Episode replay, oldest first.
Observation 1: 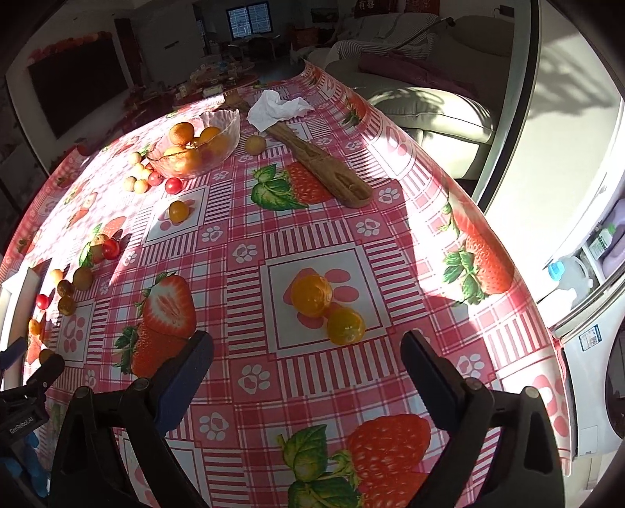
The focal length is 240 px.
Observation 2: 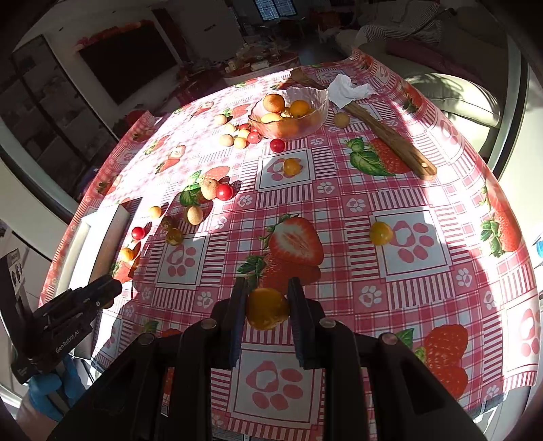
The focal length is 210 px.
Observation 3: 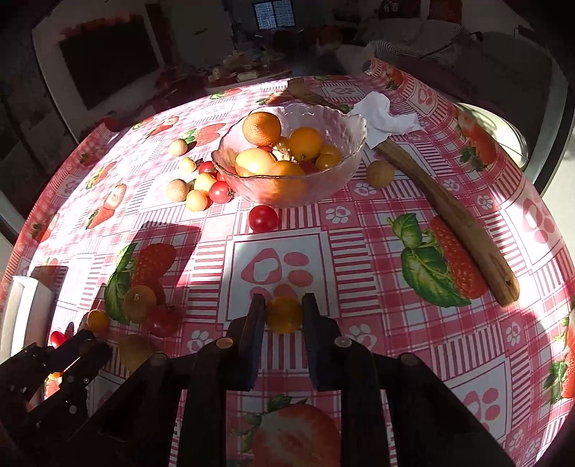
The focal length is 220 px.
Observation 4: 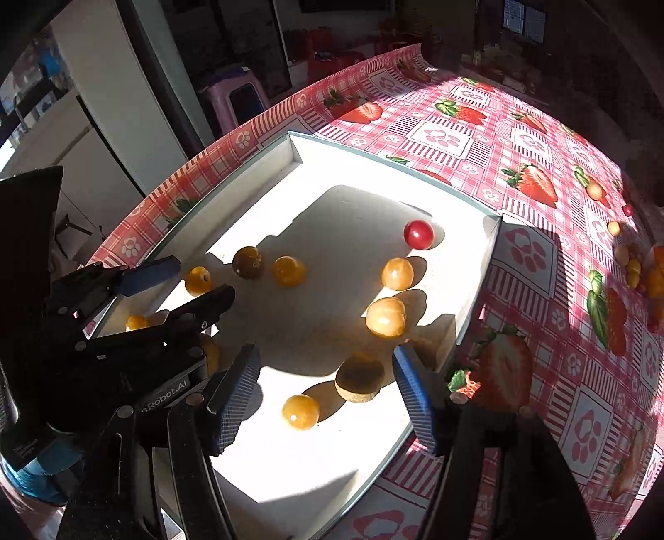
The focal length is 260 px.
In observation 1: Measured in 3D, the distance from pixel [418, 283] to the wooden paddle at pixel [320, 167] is 14.0 cm.
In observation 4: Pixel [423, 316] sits 15.5 cm from the camera.
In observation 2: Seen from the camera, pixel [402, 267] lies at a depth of 15.0 cm.
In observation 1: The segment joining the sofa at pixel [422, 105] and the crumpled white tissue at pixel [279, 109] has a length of 44.2 cm.
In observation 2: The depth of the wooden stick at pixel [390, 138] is 21.7 cm.
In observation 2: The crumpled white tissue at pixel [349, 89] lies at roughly 27.4 cm from the camera.
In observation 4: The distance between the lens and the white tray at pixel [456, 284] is 16.2 cm.
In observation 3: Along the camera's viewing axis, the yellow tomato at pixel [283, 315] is 11.5 cm out.
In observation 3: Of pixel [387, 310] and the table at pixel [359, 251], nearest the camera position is pixel [387, 310].
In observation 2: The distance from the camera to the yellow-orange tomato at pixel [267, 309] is 10.0 cm.
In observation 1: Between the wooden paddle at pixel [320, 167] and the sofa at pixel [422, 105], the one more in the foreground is the wooden paddle.
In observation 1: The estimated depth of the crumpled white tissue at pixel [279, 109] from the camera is 28.3 cm.
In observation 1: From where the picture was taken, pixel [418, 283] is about 14.6 cm away.
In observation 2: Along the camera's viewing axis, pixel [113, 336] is 20.7 cm out.
